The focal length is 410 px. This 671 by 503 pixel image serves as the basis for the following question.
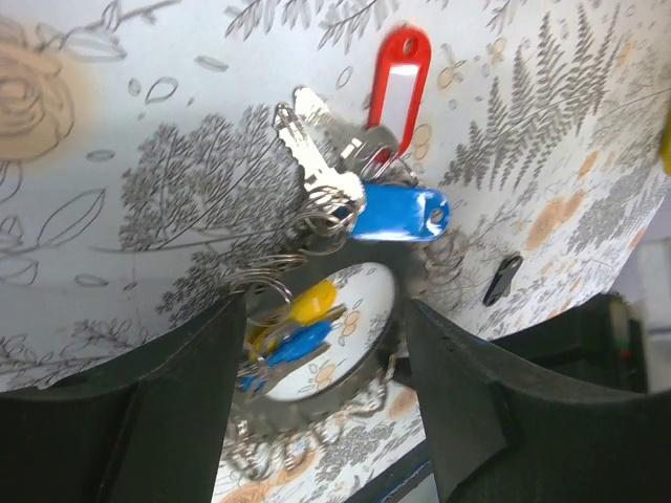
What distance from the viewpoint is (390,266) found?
21.0cm

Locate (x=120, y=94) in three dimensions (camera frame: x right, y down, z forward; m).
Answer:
(-0.050, -0.038, 0.098)

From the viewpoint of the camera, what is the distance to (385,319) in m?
0.235

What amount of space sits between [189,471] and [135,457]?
3.0cm

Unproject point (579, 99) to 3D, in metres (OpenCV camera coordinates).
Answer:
(0.154, -0.095, 0.248)

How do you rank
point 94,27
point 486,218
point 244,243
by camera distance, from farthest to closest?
point 486,218
point 244,243
point 94,27

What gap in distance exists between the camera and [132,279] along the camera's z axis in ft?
0.408

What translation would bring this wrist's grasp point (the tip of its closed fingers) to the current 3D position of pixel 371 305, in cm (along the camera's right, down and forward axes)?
(2.5, 0.9, 6.9)

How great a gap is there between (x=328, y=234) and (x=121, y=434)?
4.34 inches

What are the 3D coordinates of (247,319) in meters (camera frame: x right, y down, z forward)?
(-0.031, 0.025, 0.162)

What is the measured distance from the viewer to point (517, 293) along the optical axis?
14.30 inches

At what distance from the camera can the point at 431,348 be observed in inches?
4.40

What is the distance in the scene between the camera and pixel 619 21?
229 mm

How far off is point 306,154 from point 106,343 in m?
0.090

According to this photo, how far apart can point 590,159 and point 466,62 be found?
7.99 inches

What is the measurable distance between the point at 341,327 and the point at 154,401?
143mm

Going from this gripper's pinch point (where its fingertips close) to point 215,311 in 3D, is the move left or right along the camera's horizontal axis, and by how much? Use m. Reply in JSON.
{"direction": "left", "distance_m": 0.032}

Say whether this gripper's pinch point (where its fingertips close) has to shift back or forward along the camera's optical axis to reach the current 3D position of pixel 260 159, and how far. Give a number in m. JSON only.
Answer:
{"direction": "back", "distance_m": 0.018}

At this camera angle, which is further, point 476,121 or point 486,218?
point 486,218

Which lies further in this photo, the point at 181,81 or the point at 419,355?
the point at 419,355

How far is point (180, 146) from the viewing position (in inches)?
4.45

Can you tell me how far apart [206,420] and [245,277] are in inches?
2.28

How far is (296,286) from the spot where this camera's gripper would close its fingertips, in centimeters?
2.4

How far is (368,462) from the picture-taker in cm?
34.6

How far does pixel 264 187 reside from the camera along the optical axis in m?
0.137

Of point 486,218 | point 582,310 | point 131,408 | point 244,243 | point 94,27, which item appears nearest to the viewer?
point 131,408

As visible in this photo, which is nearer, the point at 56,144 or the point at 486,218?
the point at 56,144
